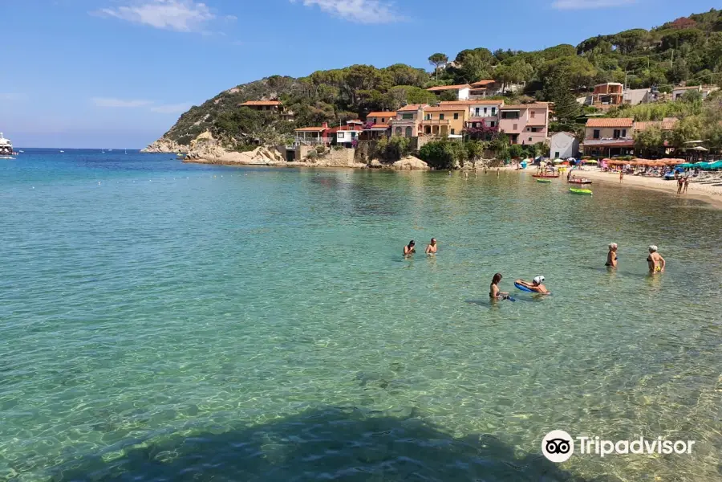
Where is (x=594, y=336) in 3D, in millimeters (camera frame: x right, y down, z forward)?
(6075, 2490, 11961)

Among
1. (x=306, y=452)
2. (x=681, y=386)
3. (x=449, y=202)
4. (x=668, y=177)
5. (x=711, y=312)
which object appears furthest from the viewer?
(x=668, y=177)

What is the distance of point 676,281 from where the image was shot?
55.2 ft

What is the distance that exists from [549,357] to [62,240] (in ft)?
76.6

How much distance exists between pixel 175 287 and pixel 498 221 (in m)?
21.4

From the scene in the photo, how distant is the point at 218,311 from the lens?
13.6 metres

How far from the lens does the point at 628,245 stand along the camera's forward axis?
75.4 ft

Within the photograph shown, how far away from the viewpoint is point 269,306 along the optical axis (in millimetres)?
14164

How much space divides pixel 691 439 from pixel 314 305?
31.7 feet

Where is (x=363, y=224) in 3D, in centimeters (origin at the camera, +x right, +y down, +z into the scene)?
(18, -105, 2942)

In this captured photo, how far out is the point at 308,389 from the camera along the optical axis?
30.8ft

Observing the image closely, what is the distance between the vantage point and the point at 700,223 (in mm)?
28922

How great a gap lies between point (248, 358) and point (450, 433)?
495 cm

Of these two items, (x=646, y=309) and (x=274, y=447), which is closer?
(x=274, y=447)

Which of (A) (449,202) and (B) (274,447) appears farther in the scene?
(A) (449,202)

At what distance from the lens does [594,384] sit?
9.58m

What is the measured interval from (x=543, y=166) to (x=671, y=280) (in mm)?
61080

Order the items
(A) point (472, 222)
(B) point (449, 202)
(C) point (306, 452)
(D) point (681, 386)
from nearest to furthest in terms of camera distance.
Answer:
(C) point (306, 452) → (D) point (681, 386) → (A) point (472, 222) → (B) point (449, 202)

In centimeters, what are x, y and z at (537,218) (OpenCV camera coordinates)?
(1211, -157, 3167)

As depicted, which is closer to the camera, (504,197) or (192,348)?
(192,348)

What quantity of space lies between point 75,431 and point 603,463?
345 inches

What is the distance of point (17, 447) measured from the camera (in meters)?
7.50

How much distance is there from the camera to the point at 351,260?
66.0 ft
